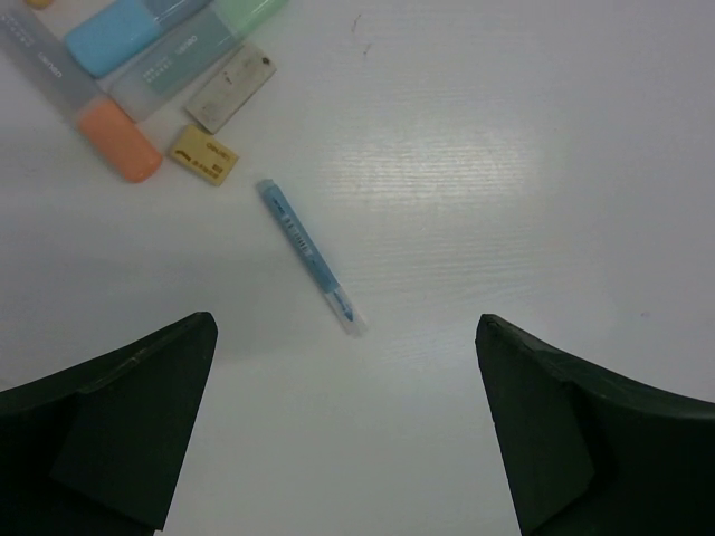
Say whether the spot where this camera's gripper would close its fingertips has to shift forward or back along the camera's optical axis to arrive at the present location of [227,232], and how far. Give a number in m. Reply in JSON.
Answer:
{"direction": "forward", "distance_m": 0.120}

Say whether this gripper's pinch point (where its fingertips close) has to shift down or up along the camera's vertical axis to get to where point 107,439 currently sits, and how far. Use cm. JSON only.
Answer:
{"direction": "down", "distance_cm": 1.7}

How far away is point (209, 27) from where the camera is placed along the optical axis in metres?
0.231

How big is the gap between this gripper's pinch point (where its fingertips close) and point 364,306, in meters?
0.150

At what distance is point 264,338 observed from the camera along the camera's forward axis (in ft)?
0.945

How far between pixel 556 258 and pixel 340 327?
169mm

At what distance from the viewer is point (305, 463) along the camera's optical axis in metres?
0.314

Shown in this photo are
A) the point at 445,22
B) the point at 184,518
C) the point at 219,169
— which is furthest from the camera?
the point at 184,518

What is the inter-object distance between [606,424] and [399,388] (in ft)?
0.828

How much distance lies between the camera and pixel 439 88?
279 mm

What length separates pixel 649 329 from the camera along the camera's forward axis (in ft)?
1.170

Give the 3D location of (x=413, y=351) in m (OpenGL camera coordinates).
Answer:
(0.038, -0.055, -0.314)

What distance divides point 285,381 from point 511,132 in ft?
0.751

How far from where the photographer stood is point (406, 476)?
0.335m

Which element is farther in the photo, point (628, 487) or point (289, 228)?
point (289, 228)

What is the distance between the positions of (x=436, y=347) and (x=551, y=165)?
0.503 ft

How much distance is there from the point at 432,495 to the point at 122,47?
0.365 meters

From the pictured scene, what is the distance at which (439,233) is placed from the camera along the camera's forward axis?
0.300 m

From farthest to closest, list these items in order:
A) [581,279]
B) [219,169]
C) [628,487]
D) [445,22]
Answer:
[581,279] > [445,22] > [219,169] > [628,487]

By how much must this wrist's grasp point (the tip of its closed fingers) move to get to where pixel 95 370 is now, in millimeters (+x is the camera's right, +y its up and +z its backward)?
(-52, -5, 55)

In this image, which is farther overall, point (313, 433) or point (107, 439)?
point (313, 433)

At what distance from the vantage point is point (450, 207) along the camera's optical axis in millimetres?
297

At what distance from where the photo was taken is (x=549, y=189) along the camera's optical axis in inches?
12.23

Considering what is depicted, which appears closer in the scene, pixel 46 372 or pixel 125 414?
pixel 125 414

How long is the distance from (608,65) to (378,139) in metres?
0.174

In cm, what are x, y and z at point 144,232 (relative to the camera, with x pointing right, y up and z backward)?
(-12.9, 2.5, -25.8)

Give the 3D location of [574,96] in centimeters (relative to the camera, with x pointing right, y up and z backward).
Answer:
(14.9, 12.3, -30.0)
